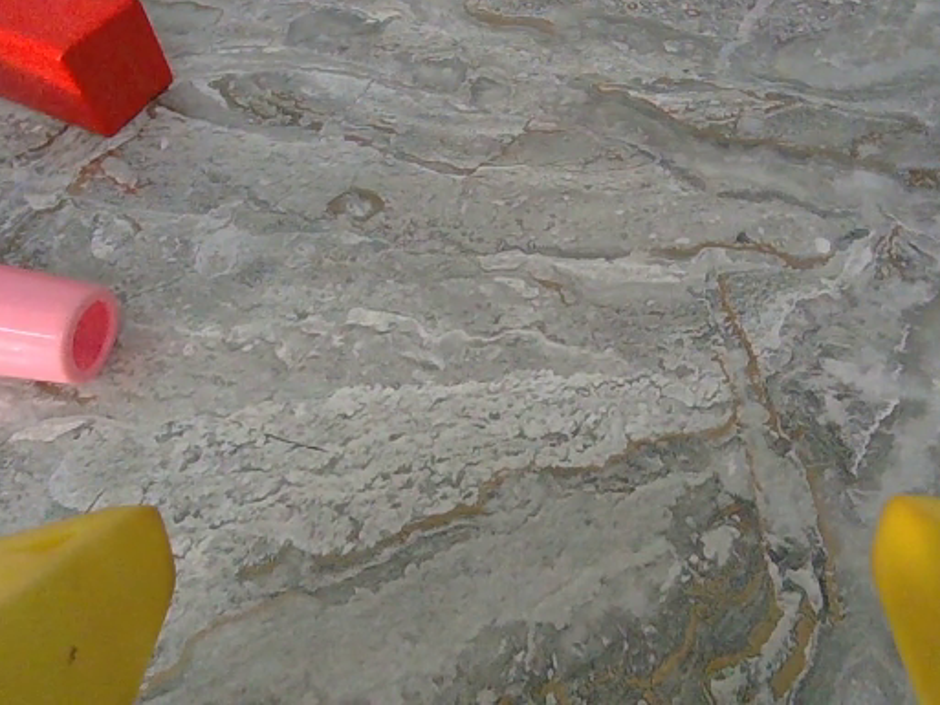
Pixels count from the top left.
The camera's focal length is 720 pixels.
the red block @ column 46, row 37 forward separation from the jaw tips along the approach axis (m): 0.122
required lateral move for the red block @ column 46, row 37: left
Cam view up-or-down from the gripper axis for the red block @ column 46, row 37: up
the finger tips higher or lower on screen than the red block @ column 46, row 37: lower
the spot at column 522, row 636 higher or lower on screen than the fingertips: lower
